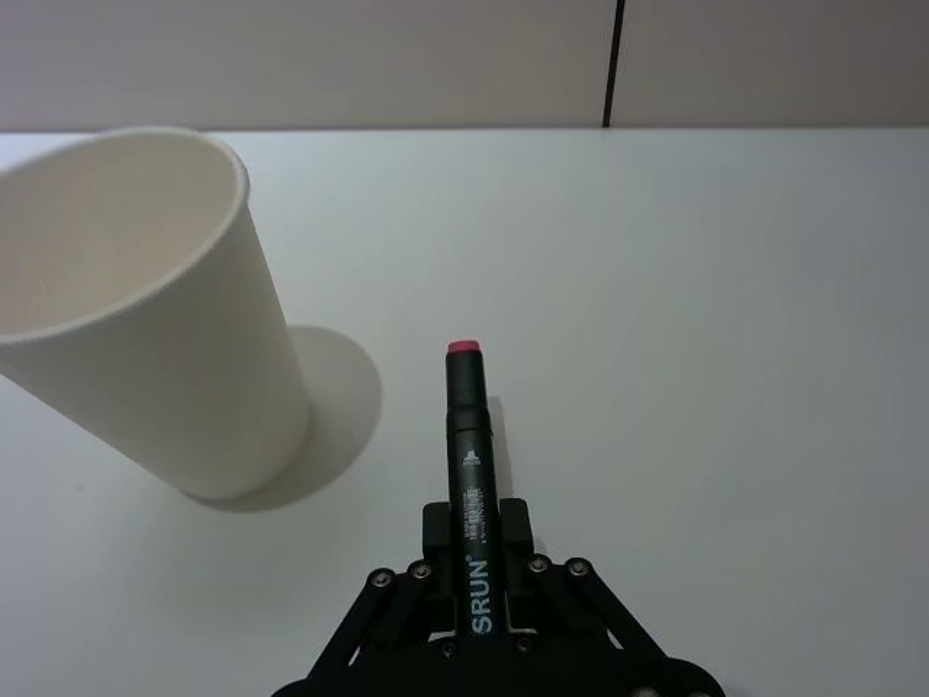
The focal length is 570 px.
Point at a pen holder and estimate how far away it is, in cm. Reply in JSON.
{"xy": [147, 305], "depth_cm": 14.5}
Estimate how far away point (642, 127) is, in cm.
37.8
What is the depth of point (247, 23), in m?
0.357
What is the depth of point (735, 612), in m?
0.202
